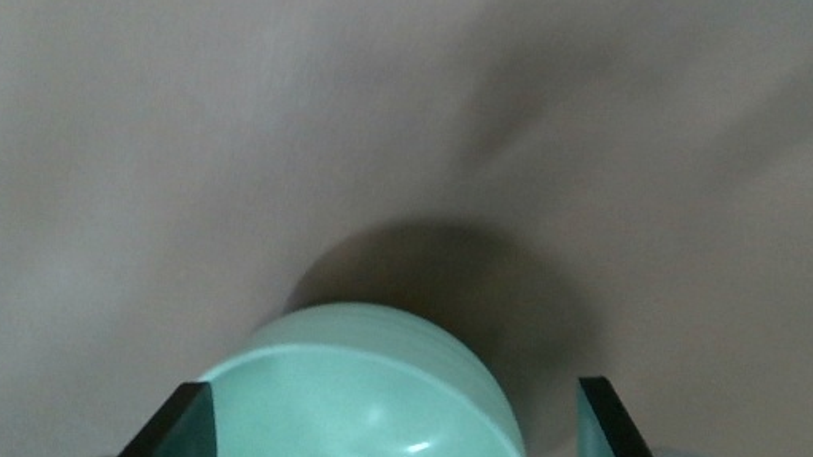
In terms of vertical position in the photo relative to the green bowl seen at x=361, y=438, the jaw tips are further up.
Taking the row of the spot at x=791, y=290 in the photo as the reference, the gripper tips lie below it.
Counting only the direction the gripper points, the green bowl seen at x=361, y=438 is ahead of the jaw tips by 9.0 centimetres.
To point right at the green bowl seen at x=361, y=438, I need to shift 2.1 centimetres left and 6.9 centimetres down.
